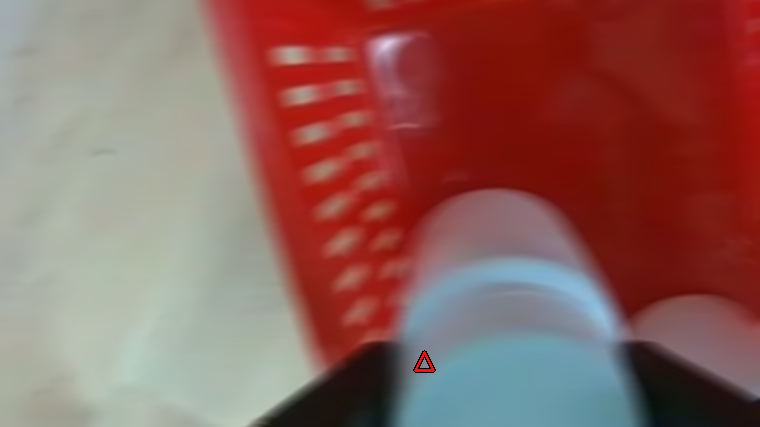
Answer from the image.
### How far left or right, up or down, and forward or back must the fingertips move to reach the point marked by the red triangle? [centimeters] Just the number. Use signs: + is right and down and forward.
(-1.5, -1.1, -1.3)

